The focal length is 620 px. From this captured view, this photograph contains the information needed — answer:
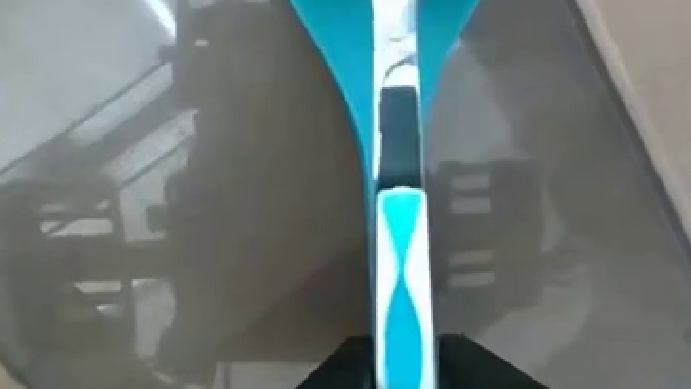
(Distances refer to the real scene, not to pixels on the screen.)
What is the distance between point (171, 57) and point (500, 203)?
6.4 centimetres

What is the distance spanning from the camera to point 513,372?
0.084 m

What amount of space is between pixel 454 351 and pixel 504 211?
0.107 ft

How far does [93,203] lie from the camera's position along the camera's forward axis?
0.106 metres

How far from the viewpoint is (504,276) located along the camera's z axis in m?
0.119

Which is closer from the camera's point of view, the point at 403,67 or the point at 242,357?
the point at 403,67

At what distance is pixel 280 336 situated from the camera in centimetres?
11.5

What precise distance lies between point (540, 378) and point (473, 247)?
33 mm

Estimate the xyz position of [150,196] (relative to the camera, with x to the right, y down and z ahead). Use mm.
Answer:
(-34, 0, 107)

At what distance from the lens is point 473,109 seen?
111mm

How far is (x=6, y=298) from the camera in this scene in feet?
0.351

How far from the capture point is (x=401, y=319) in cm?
8.5

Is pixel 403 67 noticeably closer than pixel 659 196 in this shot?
Yes

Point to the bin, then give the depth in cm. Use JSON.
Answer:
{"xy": [18, 185], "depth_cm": 10.4}

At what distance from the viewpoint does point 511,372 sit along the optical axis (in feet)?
0.277

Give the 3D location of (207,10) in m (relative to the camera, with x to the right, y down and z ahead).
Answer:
(-0.022, -0.030, 0.102)

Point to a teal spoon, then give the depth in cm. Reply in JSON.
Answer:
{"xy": [338, 14], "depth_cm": 9.3}

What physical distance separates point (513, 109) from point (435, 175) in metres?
0.018
